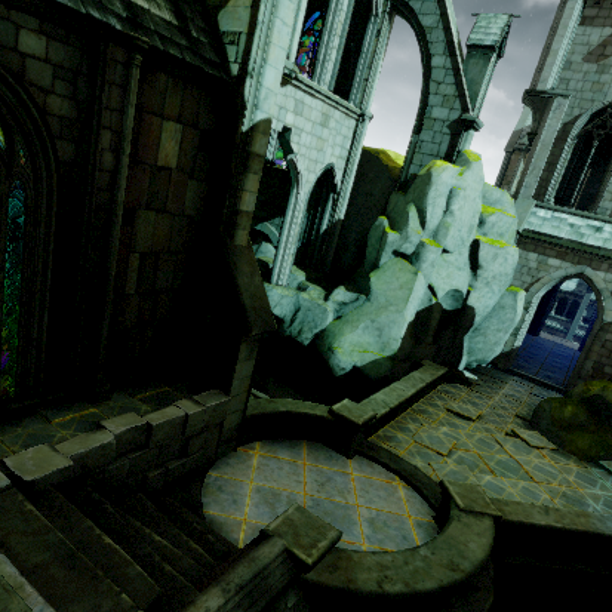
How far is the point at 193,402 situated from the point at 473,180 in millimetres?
14023

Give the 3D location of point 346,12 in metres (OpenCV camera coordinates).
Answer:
(1.43, -10.42, 17.83)

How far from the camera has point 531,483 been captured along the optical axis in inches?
482

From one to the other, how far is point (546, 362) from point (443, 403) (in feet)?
39.1

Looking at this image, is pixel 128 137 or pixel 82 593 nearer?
pixel 82 593

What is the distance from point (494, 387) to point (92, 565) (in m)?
17.8

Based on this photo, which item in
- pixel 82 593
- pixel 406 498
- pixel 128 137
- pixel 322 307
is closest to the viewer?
pixel 82 593

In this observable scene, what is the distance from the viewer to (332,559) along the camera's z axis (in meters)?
6.88

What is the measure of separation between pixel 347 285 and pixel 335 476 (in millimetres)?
10190

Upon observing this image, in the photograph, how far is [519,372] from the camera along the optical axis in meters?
22.0

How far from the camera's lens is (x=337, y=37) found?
17.9 meters

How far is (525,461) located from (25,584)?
41.8 ft

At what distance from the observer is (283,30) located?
8.67 metres

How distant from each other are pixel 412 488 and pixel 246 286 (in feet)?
19.9

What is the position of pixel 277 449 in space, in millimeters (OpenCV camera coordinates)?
(-662, 3439, 11024)

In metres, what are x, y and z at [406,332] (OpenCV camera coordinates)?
(3.67, 1.03, 17.28)

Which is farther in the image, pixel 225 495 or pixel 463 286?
pixel 463 286

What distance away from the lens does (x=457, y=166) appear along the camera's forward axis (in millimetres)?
17729

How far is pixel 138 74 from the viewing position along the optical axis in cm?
715

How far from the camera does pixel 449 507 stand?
9.15 metres

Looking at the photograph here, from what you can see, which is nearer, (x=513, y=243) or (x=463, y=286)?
(x=463, y=286)

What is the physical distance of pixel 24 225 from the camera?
6717mm

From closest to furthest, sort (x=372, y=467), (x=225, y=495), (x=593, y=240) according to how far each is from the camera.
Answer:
(x=225, y=495) < (x=372, y=467) < (x=593, y=240)
